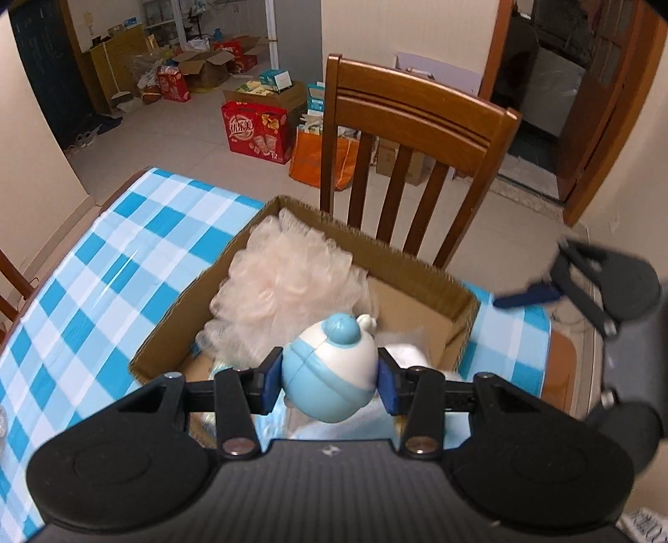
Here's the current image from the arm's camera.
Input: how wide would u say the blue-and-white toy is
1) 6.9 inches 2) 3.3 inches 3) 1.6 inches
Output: 3
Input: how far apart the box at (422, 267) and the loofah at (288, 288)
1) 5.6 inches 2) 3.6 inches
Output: 1
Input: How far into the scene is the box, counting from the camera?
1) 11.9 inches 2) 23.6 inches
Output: 1
